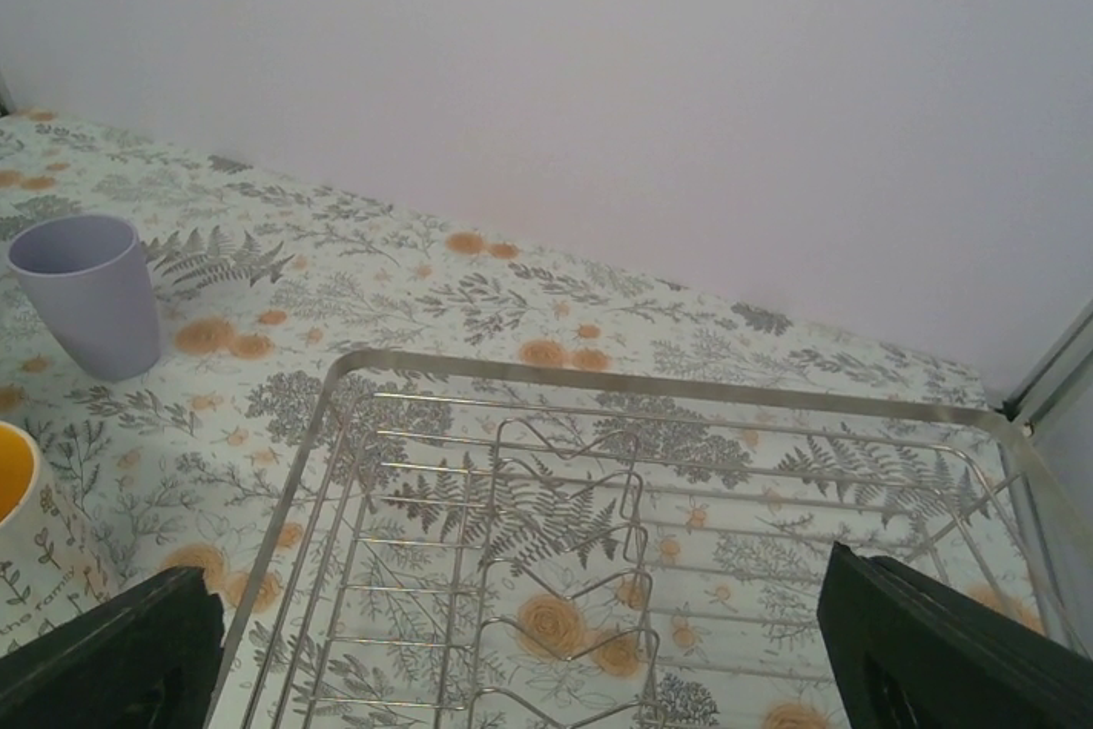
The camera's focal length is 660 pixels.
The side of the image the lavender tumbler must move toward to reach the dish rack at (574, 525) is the right.
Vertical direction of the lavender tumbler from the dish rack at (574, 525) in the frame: up
